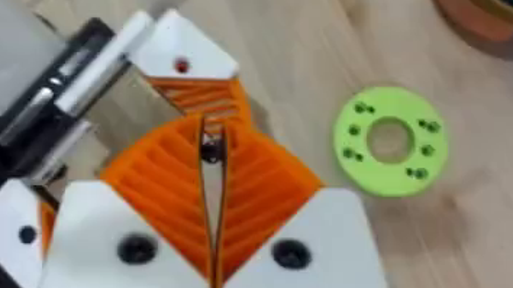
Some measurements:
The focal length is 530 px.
1. Would you mind estimating how wide the lime-green disc is? Roughly is fine. Write numbers in words.
three inches
